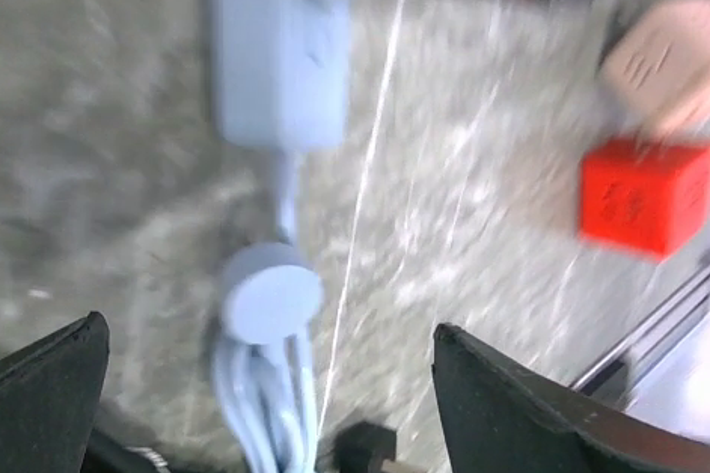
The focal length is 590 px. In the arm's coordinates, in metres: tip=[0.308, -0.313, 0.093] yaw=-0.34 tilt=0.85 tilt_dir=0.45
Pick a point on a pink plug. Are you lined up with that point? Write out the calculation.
Pink plug: at (704, 42)
Going straight down, the gripper lands at: (134, 256)
Offset right in the picture: about 0.300 m
Offset up in the picture: about 0.079 m
Picture right, in the arm's axes = (cos(yaw), sin(yaw)) = (cos(-0.34), sin(-0.34)) = (0.943, -0.333)
Picture up, in the arm's axes = (-sin(yaw), cos(yaw)) = (0.333, 0.943)
Move = offset right * picture right + offset up * picture up = 0.300 * (0.943, -0.333) + 0.079 * (0.333, 0.943) = (0.309, -0.025) m
Goal = tip + move = (0.308, -0.313) + (0.309, -0.025) = (0.617, -0.338) m
Length of the move = sqrt(0.309^2 + (-0.025)^2) = 0.310 m
Lined up (within 0.02 m)? 0.310 >= 0.02, so no
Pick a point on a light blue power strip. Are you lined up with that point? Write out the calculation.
Light blue power strip: at (279, 11)
Going straight down, the gripper lands at: (134, 256)
Offset right in the picture: about 0.031 m
Offset up in the picture: about 0.080 m
Picture right, in the arm's axes = (cos(yaw), sin(yaw)) = (cos(-0.34), sin(-0.34)) = (0.943, -0.333)
Picture up, in the arm's axes = (-sin(yaw), cos(yaw)) = (0.333, 0.943)
Move = offset right * picture right + offset up * picture up = 0.031 * (0.943, -0.333) + 0.080 * (0.333, 0.943) = (0.056, 0.065) m
Goal = tip + move = (0.308, -0.313) + (0.056, 0.065) = (0.364, -0.248) m
Length of the move = sqrt(0.056^2 + 0.065^2) = 0.086 m
Lined up (within 0.02 m)? 0.086 >= 0.02, so no
